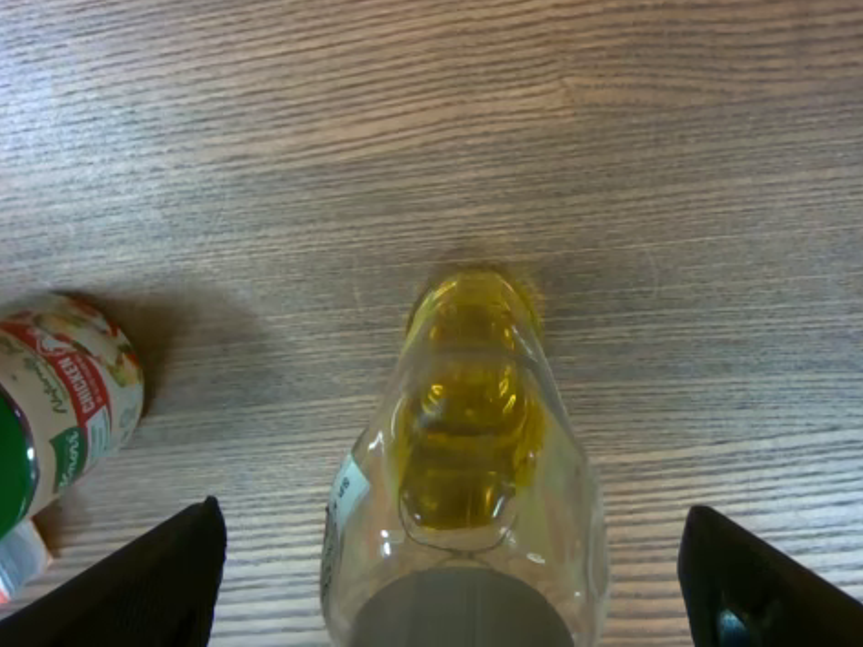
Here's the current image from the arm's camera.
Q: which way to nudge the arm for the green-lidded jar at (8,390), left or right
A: Left
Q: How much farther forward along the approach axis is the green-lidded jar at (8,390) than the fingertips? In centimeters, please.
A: 6.6 cm
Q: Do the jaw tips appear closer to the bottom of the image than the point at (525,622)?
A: No
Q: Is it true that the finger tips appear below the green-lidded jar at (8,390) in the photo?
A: Yes
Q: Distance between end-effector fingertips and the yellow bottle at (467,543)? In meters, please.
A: 0.021 m
